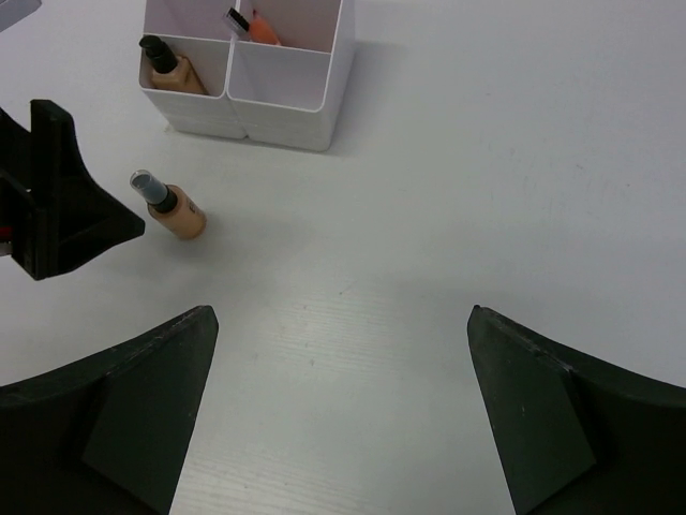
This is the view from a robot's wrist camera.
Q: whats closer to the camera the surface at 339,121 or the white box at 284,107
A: The white box at 284,107.
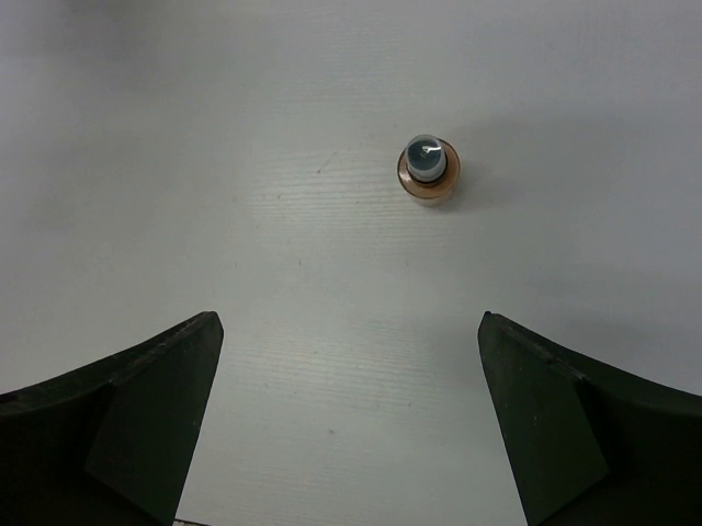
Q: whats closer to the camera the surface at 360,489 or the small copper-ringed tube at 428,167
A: The small copper-ringed tube at 428,167.
